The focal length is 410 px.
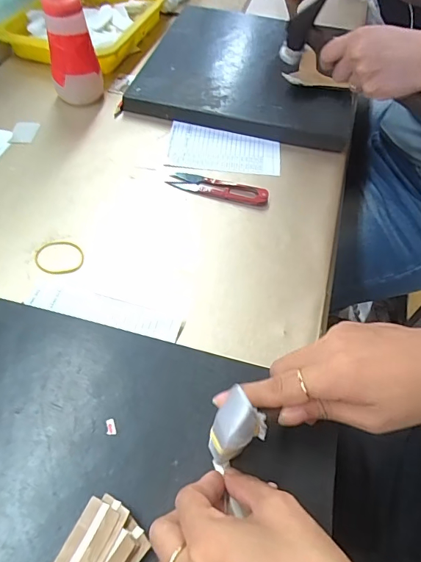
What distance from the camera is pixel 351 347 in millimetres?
258

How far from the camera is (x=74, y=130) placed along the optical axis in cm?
52.5

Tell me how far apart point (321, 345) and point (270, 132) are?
34.1 cm

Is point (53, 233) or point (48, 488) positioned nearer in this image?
point (48, 488)

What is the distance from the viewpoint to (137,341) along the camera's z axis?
34.0cm

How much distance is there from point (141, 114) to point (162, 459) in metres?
0.436

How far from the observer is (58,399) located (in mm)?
309

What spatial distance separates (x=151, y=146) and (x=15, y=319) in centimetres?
27.9

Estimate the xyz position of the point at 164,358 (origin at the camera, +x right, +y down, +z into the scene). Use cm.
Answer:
(-3.7, 6.3, 33.1)

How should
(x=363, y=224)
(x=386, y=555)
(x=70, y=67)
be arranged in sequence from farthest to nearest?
(x=363, y=224) → (x=70, y=67) → (x=386, y=555)

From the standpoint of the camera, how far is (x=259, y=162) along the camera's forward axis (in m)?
0.510

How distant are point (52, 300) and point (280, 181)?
11.56 inches

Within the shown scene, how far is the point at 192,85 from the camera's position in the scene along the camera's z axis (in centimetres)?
56.5

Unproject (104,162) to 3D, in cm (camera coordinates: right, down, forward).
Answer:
(-12.9, -14.4, 49.3)

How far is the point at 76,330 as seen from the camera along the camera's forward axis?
342 mm

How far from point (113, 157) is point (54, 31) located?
6.48 inches

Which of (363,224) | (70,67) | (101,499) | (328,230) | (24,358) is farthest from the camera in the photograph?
(363,224)

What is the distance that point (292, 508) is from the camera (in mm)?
226

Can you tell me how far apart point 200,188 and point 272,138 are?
0.132 metres

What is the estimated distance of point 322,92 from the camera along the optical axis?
0.547 m

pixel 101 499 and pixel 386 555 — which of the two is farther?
pixel 386 555

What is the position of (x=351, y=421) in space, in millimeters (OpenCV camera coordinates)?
(87, 86, 257)

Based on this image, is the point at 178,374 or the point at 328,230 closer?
the point at 178,374
